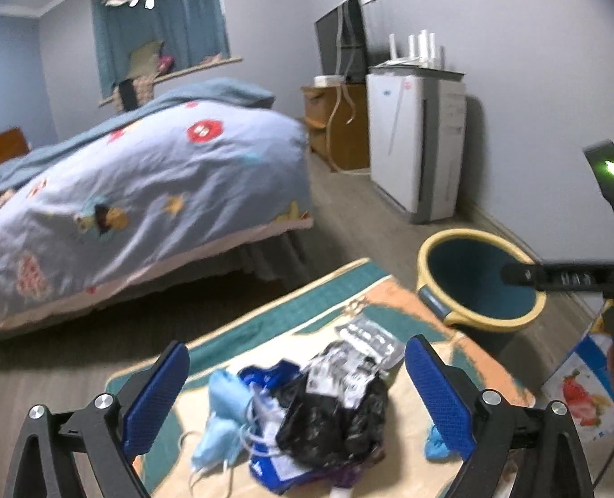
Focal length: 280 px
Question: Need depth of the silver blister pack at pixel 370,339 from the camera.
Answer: I'd say 35.5 centimeters.

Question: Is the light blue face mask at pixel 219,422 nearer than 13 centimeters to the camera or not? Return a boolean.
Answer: false

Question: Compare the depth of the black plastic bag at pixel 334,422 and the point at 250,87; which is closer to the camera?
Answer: The black plastic bag at pixel 334,422 is closest.

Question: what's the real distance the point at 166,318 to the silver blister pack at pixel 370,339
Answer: About 65.1 centimeters.

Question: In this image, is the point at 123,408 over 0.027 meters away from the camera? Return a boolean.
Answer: true

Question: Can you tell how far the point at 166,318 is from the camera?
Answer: Maybe 74.8 centimeters.

